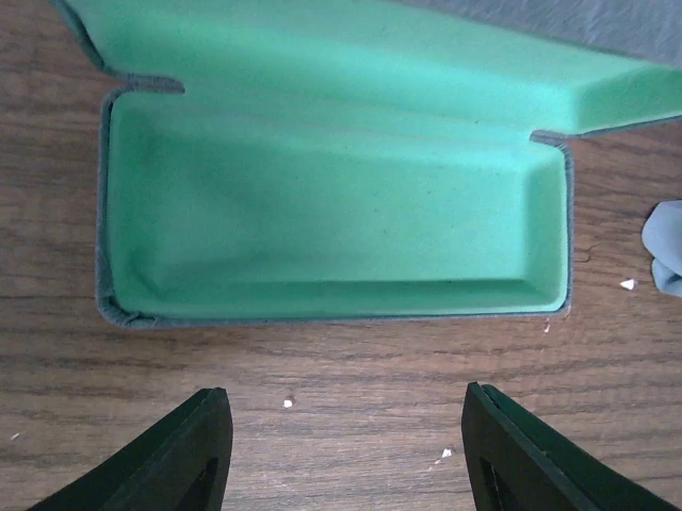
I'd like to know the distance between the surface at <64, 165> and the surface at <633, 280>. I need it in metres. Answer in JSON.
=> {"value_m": 0.234}
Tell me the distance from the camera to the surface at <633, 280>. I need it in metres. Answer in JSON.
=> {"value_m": 0.195}
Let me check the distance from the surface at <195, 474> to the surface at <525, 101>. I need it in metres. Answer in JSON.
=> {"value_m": 0.144}
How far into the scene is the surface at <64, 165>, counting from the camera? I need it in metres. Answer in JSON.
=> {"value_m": 0.122}
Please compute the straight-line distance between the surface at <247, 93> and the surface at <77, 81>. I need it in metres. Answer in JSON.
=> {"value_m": 0.051}
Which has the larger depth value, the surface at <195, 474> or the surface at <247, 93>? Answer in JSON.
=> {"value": "surface at <247, 93>"}
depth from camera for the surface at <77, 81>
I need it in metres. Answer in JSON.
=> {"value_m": 0.122}
